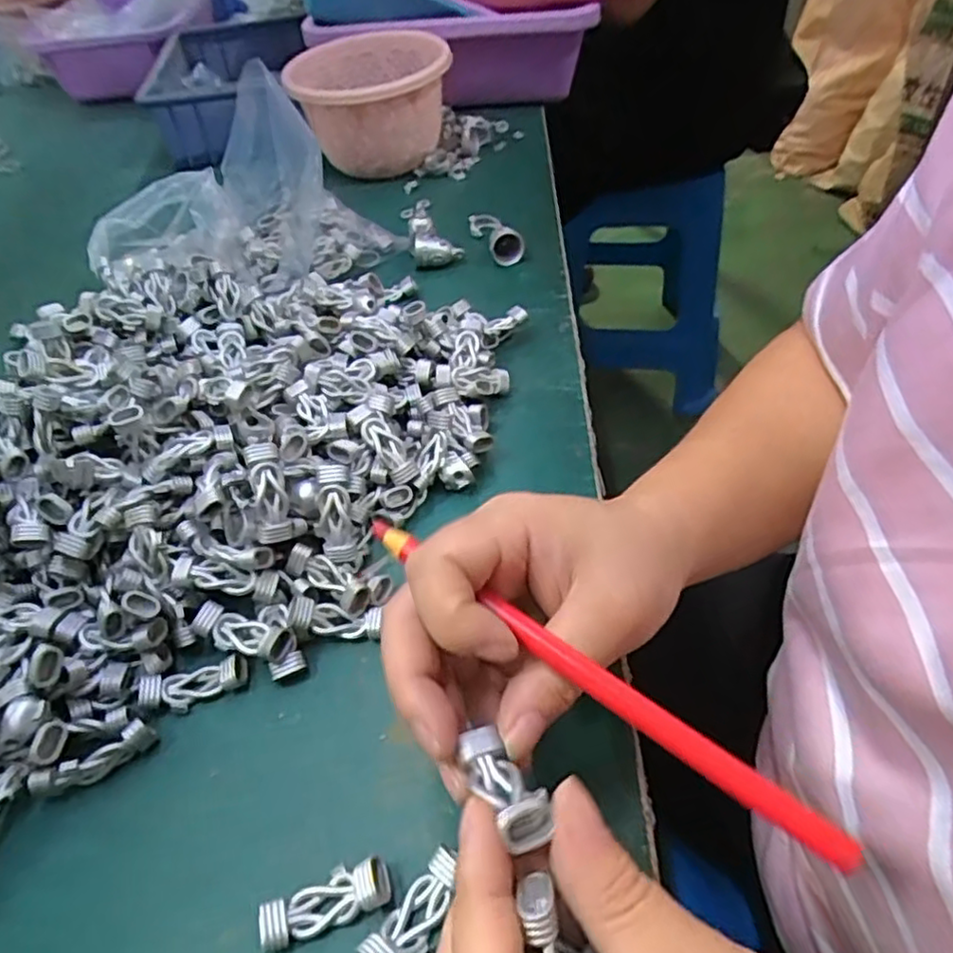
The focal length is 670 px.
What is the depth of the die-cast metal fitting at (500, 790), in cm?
19.0
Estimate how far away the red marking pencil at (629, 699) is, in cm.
20.7
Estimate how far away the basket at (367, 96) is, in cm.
61.9
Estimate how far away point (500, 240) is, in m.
0.516
